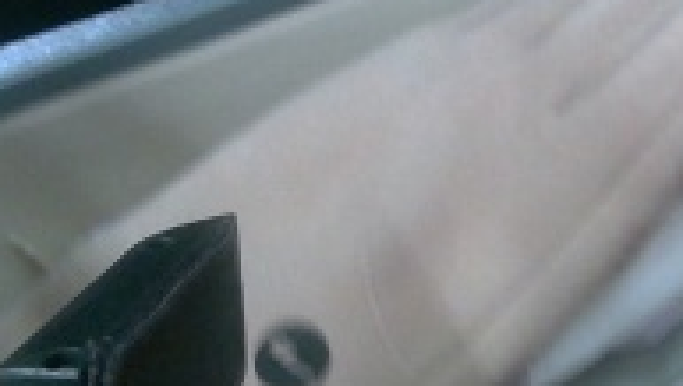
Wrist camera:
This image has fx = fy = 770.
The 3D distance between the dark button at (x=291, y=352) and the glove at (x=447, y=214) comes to 1.7 in.
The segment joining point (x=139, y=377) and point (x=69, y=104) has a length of 7.6 in.
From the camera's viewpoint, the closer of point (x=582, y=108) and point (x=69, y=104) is point (x=582, y=108).
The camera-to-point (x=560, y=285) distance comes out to 6.1 in.
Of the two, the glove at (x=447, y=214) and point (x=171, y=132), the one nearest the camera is the glove at (x=447, y=214).
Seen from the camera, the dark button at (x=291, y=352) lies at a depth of 6.1 in.
